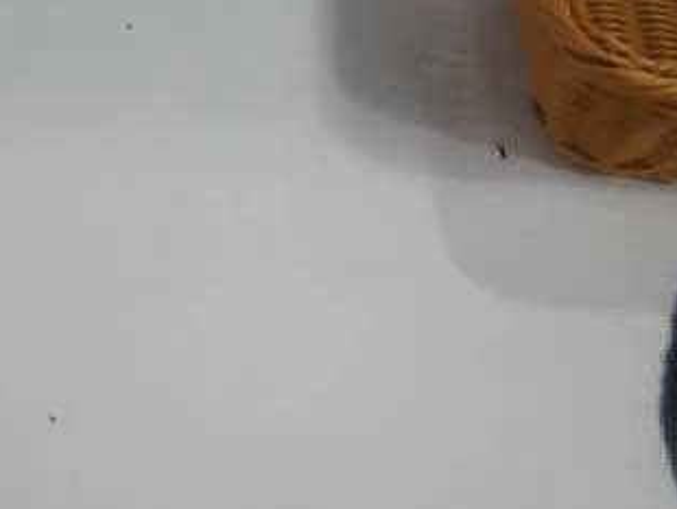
The camera sees the surface at [184, 291] at a depth of 421 mm.
Measured from the camera, the surface at [505, 239] is 458 mm away.
From the viewpoint of this photo, the surface at [354, 88] is 485 mm away.
In the real scene, the surface at [485, 245] and the surface at [324, 116] are separated by 86 mm, point to point.
The surface at [485, 245] lies at roughly 455 mm from the camera.
Between the surface at [324, 116] and the surface at [254, 464], the one that lies farther from the camera is the surface at [324, 116].
